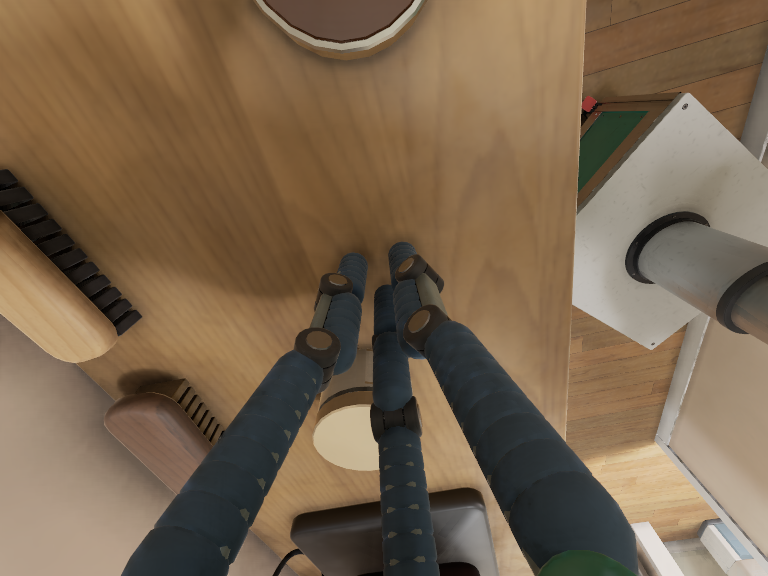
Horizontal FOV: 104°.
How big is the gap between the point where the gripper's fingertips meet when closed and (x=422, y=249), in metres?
0.039

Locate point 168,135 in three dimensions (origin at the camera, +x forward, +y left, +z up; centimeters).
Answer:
(15.5, 11.0, 7.8)

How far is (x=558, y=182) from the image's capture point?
170mm

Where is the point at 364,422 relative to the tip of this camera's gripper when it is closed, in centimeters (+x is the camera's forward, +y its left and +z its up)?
(2.1, 1.1, -8.7)

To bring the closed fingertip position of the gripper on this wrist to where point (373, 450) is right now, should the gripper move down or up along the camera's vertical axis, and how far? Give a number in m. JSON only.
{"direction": "down", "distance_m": 0.112}

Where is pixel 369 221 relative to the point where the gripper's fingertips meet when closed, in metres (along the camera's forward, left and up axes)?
(0.012, 0.007, 0.035)

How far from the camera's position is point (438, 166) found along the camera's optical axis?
165mm

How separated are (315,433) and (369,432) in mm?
34

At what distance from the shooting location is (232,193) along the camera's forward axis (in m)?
0.170

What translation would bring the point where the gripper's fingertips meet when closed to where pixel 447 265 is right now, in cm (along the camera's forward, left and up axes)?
(2.7, -4.2, 1.1)

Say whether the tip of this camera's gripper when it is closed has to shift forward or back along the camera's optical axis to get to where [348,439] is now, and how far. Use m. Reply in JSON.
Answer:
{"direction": "forward", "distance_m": 0.029}

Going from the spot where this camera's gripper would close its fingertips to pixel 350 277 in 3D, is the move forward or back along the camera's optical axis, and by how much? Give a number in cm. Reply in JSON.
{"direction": "back", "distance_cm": 2.4}

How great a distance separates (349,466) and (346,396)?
6.1cm

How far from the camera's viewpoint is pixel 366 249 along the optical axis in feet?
0.616

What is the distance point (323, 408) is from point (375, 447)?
0.146 feet

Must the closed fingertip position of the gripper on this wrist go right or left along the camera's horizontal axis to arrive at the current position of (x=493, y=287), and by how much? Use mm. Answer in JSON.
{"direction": "right", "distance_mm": 75}

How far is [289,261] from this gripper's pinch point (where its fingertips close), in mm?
64

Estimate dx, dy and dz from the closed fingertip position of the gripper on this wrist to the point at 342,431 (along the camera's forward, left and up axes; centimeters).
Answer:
(2.5, 2.5, -9.4)

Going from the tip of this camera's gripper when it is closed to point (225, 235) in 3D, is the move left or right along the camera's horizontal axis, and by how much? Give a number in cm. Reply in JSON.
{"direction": "left", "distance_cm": 9.3}

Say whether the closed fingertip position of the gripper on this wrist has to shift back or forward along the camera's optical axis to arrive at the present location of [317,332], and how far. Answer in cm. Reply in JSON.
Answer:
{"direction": "back", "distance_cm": 6.6}
